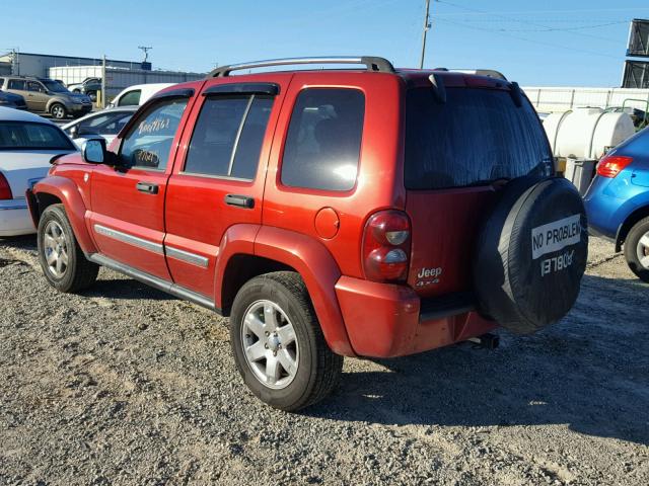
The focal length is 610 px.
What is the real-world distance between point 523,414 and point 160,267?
2.57 meters

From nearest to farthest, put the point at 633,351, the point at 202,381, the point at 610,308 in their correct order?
1. the point at 202,381
2. the point at 633,351
3. the point at 610,308

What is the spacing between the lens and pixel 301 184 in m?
3.26

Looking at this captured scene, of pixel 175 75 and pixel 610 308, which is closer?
pixel 610 308

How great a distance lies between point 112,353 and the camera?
4.17 m

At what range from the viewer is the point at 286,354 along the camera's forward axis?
3.43 metres

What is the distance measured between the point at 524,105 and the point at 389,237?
1498mm

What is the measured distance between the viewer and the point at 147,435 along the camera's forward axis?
316cm

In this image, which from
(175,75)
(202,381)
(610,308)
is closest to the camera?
(202,381)

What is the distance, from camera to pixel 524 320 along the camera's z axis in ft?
10.5

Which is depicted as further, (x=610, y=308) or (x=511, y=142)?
(x=610, y=308)

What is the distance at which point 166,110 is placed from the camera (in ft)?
14.6

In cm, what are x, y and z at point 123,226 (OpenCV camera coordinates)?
(-150, -12, 456)

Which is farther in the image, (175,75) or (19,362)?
(175,75)

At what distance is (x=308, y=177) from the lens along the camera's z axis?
3252 millimetres

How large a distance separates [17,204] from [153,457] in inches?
176

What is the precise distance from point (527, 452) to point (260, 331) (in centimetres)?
157

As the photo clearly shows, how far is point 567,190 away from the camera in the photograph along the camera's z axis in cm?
333

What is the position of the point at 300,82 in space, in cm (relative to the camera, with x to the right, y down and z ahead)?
(-13, -90, 344)

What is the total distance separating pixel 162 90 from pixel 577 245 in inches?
120

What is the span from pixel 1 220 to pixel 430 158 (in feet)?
16.8

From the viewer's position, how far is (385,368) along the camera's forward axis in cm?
410

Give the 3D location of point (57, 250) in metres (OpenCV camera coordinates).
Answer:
(-2.36, 0.07, 5.43)
